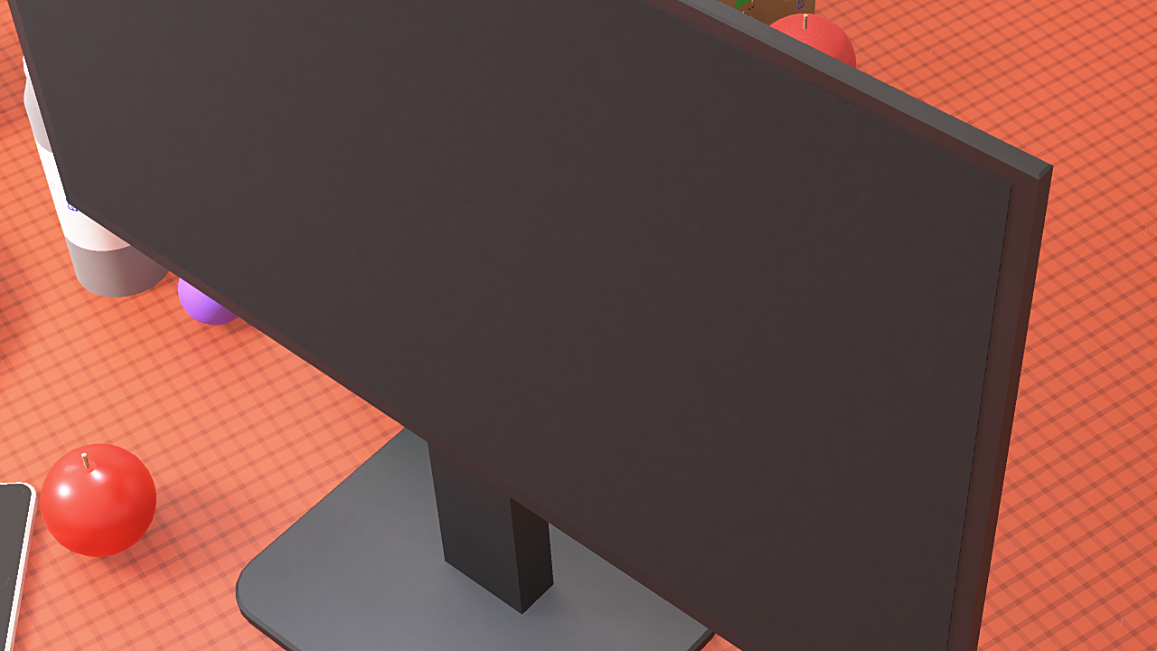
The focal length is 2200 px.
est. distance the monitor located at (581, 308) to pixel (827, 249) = 16 centimetres
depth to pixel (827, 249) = 76 centimetres
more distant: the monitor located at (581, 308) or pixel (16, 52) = pixel (16, 52)
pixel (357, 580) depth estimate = 116 centimetres
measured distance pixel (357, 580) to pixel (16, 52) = 52 centimetres
